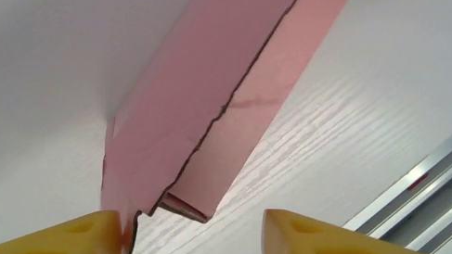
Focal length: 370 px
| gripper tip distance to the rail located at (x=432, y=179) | 235 millimeters |
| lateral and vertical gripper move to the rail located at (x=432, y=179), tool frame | 172 millimeters to the right / 91 millimeters down |
